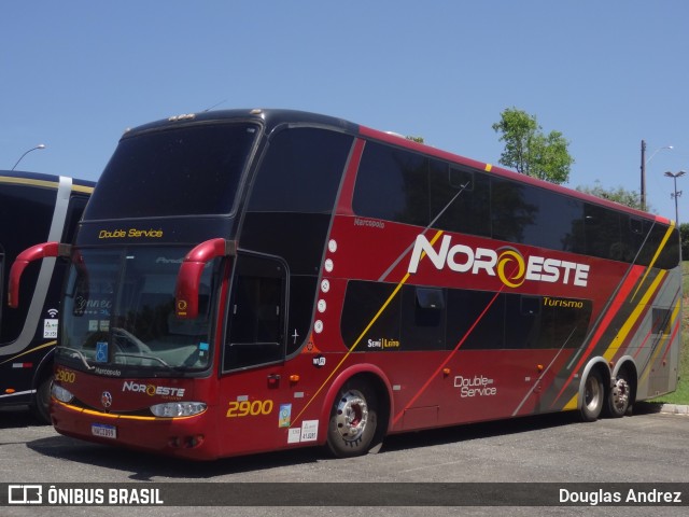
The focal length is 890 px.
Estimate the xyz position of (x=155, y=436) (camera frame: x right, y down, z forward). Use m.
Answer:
(-1.97, 1.85, 9.22)

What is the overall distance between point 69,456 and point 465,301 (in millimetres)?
5877

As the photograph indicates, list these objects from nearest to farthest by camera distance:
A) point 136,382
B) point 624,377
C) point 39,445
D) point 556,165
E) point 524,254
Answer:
point 136,382 < point 39,445 < point 524,254 < point 624,377 < point 556,165

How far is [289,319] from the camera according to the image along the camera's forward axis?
10.1 m

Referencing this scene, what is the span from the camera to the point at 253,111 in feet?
33.1

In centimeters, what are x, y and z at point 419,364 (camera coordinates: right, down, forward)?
(102, 144, 1206)

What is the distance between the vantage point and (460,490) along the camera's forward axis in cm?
906

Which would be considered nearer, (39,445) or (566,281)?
(39,445)

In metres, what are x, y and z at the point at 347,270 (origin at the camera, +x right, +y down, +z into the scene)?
(0.03, 0.15, 10.90)

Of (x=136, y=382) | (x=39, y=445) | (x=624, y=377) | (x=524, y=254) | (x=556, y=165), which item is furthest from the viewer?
(x=556, y=165)

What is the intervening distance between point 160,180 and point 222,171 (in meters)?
0.88

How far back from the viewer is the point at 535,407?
1470 centimetres

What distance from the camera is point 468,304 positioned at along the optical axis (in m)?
13.0

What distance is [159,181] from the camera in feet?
33.4

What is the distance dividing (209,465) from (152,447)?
1.09 m

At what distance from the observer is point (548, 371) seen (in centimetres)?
1498

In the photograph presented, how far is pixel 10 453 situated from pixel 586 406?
33.8 ft

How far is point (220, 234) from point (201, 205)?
1.63 feet

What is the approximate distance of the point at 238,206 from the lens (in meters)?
9.47

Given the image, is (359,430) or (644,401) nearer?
(359,430)

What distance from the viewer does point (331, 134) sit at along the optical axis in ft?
35.5

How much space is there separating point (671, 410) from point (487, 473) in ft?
31.6

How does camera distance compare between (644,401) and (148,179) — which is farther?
(644,401)
